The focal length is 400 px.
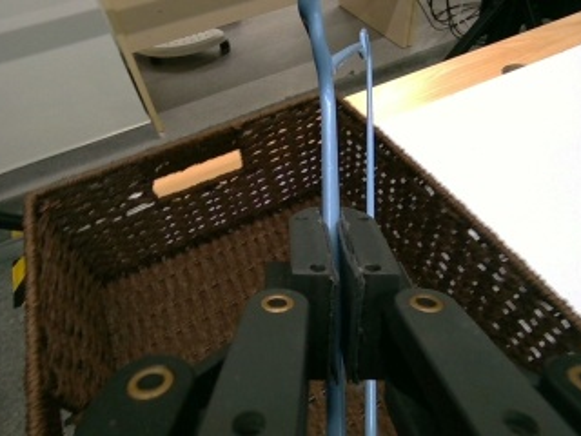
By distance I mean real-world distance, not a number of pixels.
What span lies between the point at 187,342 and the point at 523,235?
1.062ft

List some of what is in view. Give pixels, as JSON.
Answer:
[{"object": "blue wire", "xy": [331, 164]}]

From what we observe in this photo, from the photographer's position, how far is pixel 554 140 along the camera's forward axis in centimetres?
45.3

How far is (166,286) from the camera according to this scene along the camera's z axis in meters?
0.363

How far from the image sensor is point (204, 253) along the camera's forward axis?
382 mm

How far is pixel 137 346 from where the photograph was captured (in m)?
0.328

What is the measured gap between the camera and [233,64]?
1781 millimetres

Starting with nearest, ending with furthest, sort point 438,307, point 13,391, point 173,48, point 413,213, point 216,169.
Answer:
point 438,307
point 413,213
point 216,169
point 13,391
point 173,48

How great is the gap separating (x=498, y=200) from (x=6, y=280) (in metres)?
1.318

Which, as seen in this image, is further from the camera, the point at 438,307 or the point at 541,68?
the point at 541,68

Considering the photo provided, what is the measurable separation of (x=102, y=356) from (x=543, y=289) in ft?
0.987

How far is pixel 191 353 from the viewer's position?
32.1 cm

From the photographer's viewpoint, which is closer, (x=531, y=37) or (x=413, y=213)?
(x=413, y=213)

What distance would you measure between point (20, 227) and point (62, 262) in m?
1.002

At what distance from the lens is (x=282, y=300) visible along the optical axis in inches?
2.90

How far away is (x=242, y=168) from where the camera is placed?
36.1cm

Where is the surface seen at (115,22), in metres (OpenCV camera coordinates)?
(-0.541, -0.602, 1.206)

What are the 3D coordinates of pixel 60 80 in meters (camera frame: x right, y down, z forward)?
(-0.715, -0.427, 1.216)
